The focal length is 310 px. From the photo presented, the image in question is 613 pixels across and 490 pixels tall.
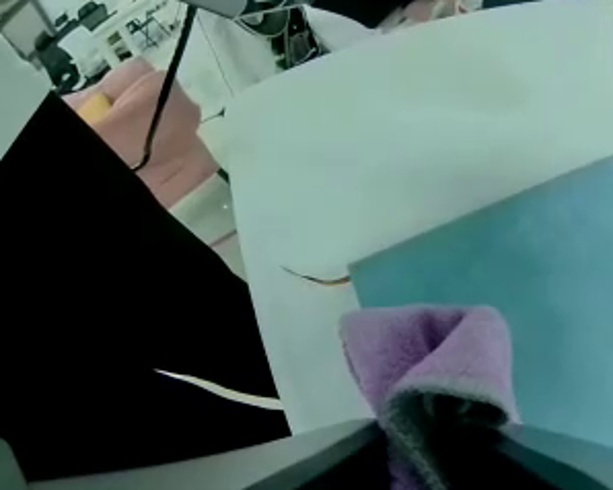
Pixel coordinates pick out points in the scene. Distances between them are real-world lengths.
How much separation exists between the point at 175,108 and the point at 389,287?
3.233ft

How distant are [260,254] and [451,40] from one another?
0.32 m

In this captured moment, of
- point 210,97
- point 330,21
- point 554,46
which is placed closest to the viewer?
point 554,46

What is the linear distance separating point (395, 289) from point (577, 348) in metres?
0.10

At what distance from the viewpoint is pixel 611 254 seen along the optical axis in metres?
0.11

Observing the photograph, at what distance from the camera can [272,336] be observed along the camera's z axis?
0.591 feet

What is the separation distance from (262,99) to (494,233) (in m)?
0.29

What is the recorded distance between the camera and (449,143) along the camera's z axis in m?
0.21

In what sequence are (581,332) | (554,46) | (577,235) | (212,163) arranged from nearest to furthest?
(581,332), (577,235), (554,46), (212,163)

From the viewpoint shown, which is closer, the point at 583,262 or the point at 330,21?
the point at 583,262

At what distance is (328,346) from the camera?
0.16m

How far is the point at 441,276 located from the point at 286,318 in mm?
91

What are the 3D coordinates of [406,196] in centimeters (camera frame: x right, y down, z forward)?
(6.3, -3.2, 19.5)

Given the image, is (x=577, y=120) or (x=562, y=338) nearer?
(x=562, y=338)

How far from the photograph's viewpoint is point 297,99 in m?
0.32

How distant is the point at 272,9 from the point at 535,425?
26.6 centimetres

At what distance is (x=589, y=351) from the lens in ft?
0.32

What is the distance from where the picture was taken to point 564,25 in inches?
10.00

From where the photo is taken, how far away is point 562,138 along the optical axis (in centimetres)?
16.9

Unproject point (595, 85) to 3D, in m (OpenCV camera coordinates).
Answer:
(0.248, -0.159, 0.185)

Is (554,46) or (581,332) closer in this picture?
(581,332)

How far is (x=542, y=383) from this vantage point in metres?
0.10

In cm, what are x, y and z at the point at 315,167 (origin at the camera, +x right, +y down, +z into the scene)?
(0.6, -6.0, 24.6)
